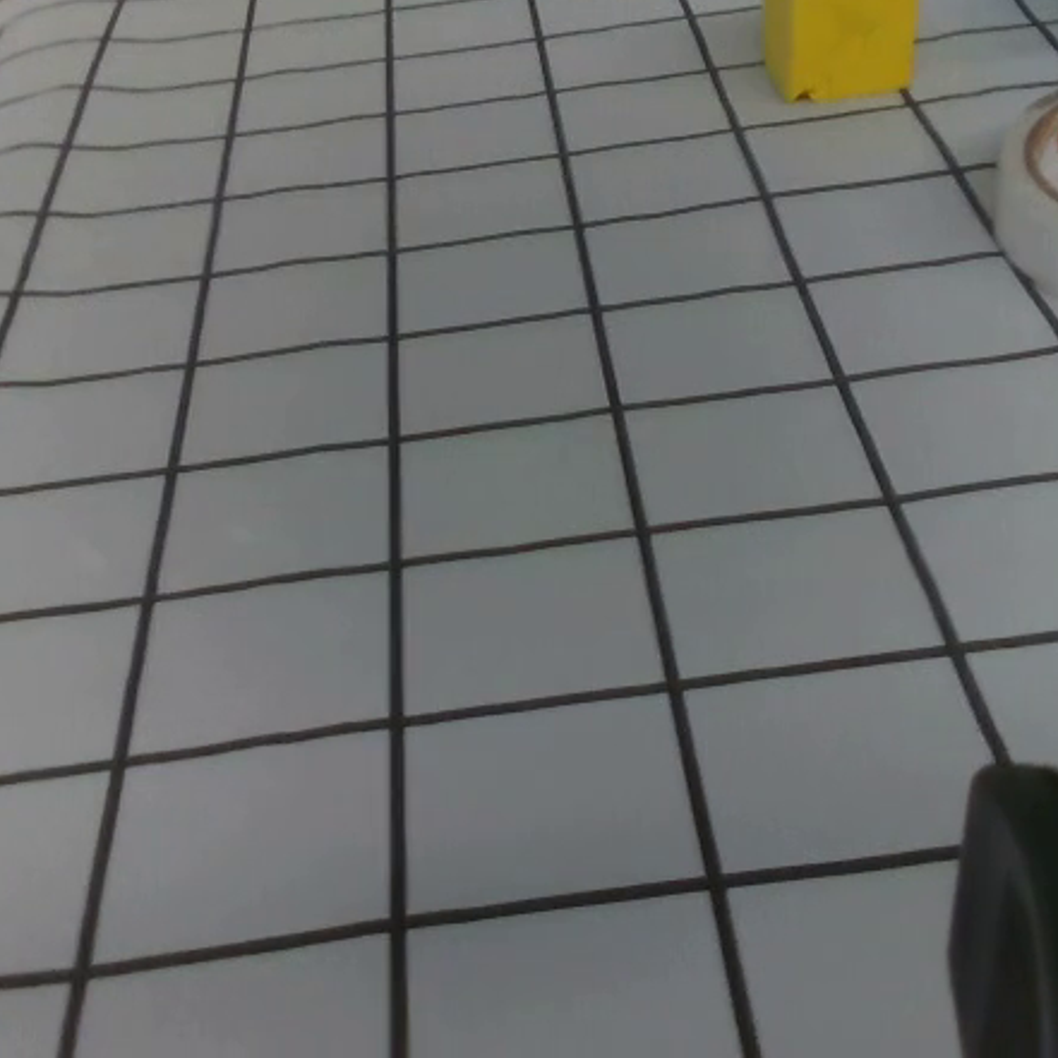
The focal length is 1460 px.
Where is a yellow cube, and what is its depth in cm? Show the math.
Location: (840, 8)
Edge pixels: (764, 13), (917, 13)
Size in pixels = 917 − 764 = 153 px
True size ≈ 4.7 cm
Depth = focal length × true size / size in pixels = 1460 × 4.7 / 153 = 44.8 cm
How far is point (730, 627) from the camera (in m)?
0.293
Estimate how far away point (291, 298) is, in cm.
41.0
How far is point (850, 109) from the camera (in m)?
0.455
